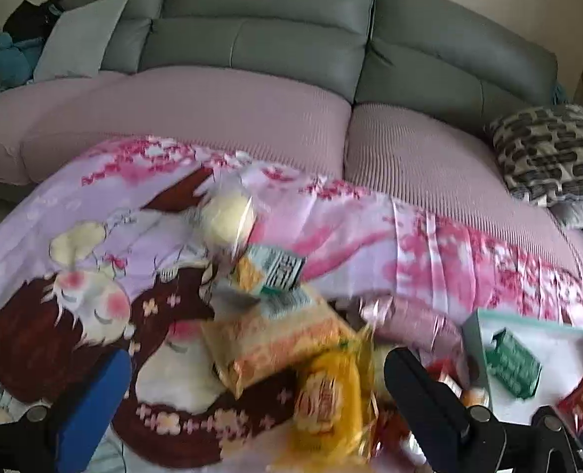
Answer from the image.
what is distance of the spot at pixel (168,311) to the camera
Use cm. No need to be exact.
Approx. 24 cm

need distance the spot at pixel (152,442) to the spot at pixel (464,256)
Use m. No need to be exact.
Approx. 0.40 m

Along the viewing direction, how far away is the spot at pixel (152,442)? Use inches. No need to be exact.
Approx. 6 in

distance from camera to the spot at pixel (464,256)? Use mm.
Approx. 356 mm

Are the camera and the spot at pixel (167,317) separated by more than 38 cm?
No

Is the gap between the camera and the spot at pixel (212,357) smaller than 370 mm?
Yes

